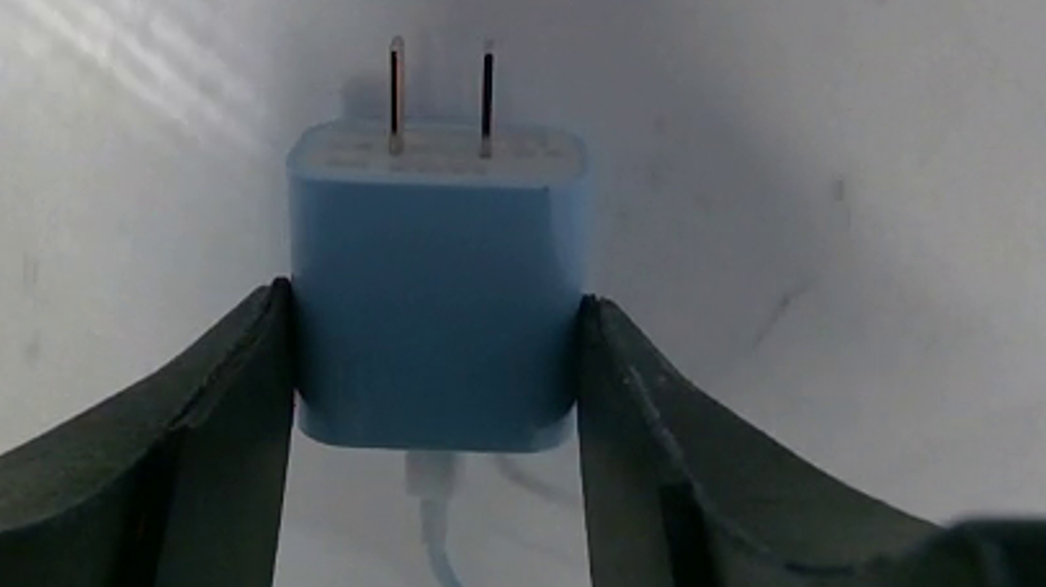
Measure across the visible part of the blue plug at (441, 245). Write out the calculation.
Real span ≈ 3.9 cm
Opposite edges: (292, 245), (586, 245)
Span in the image = 586 - 292 = 294 px
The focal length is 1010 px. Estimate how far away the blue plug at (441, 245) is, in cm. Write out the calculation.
Distance from the camera = focal length * real span / span in the image = 1010 * 3.9 / 294 = 13.4 cm
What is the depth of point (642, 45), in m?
0.158
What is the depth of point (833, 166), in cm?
16.8
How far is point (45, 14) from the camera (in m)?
0.151
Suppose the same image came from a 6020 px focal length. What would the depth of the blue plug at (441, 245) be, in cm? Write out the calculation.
Distance from the camera = focal length * real span / span in the image = 6020 * 3.9 / 294 = 79.9 cm
